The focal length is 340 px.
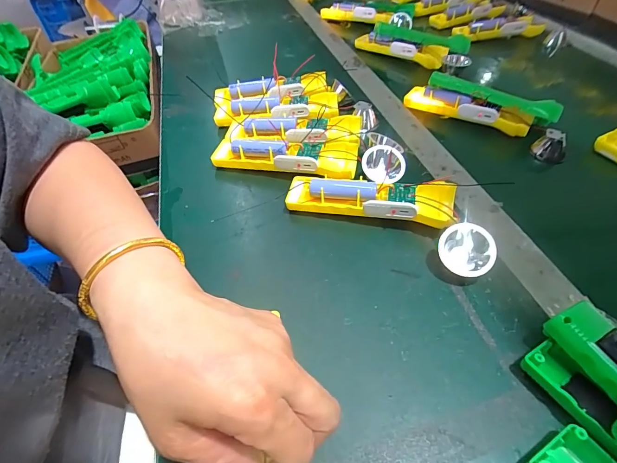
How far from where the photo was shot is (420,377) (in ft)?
0.801

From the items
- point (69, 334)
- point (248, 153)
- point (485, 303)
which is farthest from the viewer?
point (248, 153)

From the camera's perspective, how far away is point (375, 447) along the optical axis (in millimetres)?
218

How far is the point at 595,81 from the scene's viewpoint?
74.3 centimetres

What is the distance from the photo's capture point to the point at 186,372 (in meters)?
0.152

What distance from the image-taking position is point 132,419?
301mm

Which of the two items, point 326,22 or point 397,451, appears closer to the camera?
point 397,451

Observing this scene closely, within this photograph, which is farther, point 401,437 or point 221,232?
point 221,232

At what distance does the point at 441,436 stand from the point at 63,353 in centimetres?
25.9

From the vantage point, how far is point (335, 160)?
0.383m

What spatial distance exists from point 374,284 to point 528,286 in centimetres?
13.1

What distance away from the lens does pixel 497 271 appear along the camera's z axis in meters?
0.301

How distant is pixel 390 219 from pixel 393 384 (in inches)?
6.10

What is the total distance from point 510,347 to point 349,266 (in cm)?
13.8

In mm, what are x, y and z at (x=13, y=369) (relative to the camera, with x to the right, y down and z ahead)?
(-169, 79, 196)

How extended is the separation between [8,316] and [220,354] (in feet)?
0.452

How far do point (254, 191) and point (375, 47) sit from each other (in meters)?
0.424

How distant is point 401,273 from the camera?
0.998 ft

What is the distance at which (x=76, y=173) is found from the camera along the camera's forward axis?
0.794 feet

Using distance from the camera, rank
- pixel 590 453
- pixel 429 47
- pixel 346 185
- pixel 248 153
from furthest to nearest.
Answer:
pixel 429 47 > pixel 248 153 > pixel 346 185 > pixel 590 453

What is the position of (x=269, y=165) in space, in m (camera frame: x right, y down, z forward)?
(-0.044, -0.074, 0.386)

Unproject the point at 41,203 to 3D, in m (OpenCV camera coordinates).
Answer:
(-0.183, -0.019, 0.235)

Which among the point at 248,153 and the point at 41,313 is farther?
the point at 248,153
